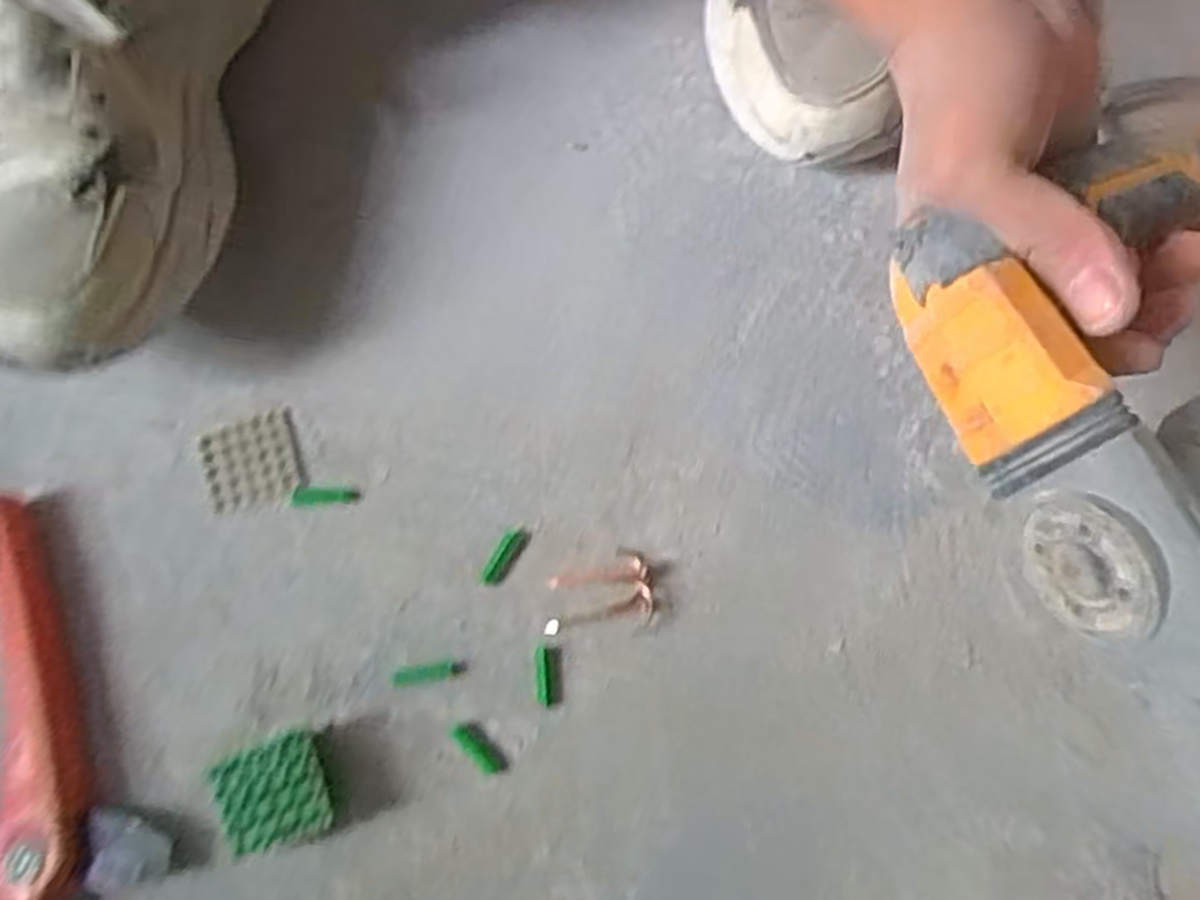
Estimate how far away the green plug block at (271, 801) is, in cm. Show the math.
Edge pixels: (214, 806), (328, 778)
True size ≈ 4.9 cm
Size in pixels = sqrt((328 - 214)^2 + (806 - 778)^2) = 117 px
Focal length ≈ 940 px
Distance = focal length * true size / size in pixels = 940 * 4.9 / 117 = 39.4 cm
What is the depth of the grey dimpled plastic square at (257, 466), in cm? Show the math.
Edge pixels: (201, 476), (301, 448)
True size ≈ 4.8 cm
Size in pixels = sqrt((301 - 201)^2 + (476 - 448)^2) = 104 px
Distance = focal length * true size / size in pixels = 940 * 4.8 / 104 = 43.4 cm
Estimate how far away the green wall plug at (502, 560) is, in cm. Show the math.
Edge pixels: (522, 528), (484, 585)
True size ≈ 3.1 cm
Size in pixels = sqrt((522 - 484)^2 + (585 - 528)^2) = 69 px
Distance = focal length * true size / size in pixels = 940 * 3.1 / 69 = 42.2 cm
